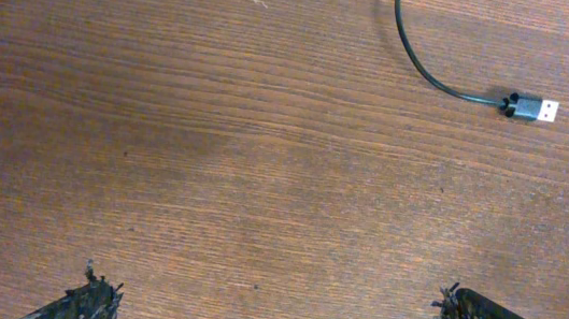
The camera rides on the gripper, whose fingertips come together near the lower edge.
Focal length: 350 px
Q1. How much further along its pointing direction must the tool tip go to reach the level of the plug near [528, 109]?
A1. In the gripper's forward direction, the gap from the tips to the plug near [528, 109] measures 13.6 cm.

Q2. In the gripper frame, what is the left/right and up/down move toward the plug near [528, 109]?
A2. Lining up the fingers on the plug near [528, 109] means moving them 14.5 cm to the right and 1.9 cm up.

